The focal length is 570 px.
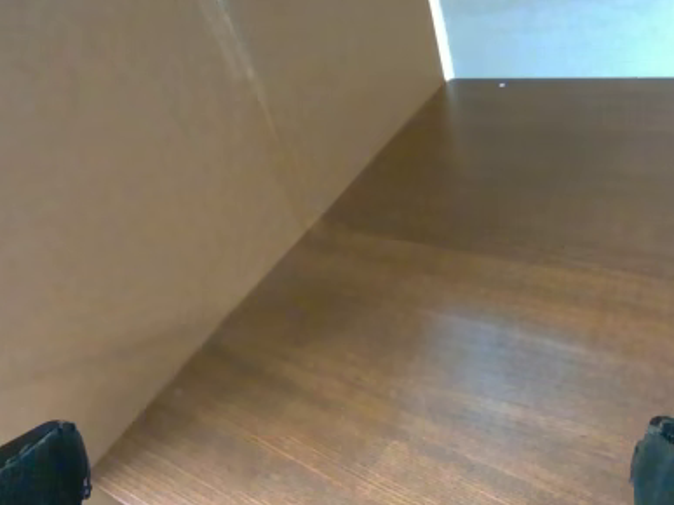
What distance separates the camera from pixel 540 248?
1.921 feet

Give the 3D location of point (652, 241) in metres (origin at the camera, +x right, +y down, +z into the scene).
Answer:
(0.315, -0.011, 0.544)

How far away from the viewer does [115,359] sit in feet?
1.802

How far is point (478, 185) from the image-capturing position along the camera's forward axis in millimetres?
706

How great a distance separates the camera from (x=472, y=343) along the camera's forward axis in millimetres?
515

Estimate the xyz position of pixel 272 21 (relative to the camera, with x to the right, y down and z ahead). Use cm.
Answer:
(-7.2, -26.0, 64.0)

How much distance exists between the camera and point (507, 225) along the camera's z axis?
24.79 inches

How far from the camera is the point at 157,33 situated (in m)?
0.529

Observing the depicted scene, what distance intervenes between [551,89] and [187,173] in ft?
1.865

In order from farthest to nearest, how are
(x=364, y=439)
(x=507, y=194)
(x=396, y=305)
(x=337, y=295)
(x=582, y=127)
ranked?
(x=582, y=127), (x=507, y=194), (x=337, y=295), (x=396, y=305), (x=364, y=439)

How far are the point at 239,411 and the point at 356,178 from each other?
1.269ft

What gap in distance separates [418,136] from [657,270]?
0.425 m

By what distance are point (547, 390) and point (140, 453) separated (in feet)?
1.218

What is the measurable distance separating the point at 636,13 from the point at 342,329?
23.65 inches

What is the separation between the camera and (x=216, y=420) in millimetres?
539

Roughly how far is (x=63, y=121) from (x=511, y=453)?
44.5 centimetres

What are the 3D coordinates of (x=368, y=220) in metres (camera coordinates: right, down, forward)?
(0.041, -0.041, 0.716)

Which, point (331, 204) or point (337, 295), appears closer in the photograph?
point (337, 295)

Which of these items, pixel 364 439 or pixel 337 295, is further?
pixel 337 295

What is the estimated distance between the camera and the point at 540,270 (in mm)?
561

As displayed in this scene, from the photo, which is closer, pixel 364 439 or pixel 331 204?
pixel 364 439

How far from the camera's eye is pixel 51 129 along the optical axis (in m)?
0.469

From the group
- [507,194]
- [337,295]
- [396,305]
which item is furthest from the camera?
[507,194]
